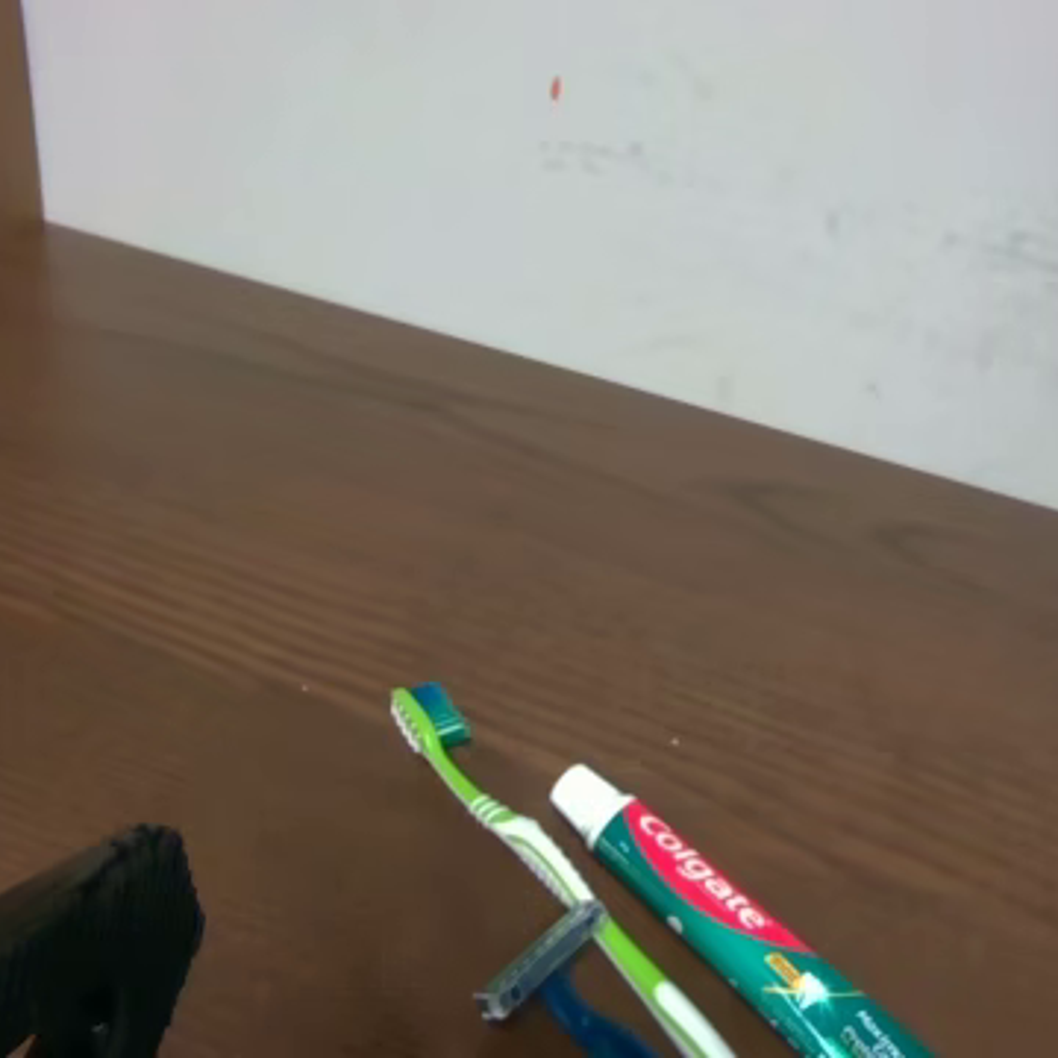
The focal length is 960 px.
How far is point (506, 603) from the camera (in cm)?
40.9
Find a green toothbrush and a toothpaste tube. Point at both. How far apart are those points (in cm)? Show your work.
Green toothbrush: at (430, 721), depth ~ 32.7 cm
Toothpaste tube: at (621, 821), depth ~ 29.4 cm
Difference across the image ~ 7.0 cm
Depth difference = 32.7 - 29.4 = 3.3 cm
Total distance = sqrt(difference across the image**2 + depth difference**2) = sqrt(7.0**2 + 3.3**2) = 7.7 cm
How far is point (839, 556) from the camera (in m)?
0.50
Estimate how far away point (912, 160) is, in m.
0.53
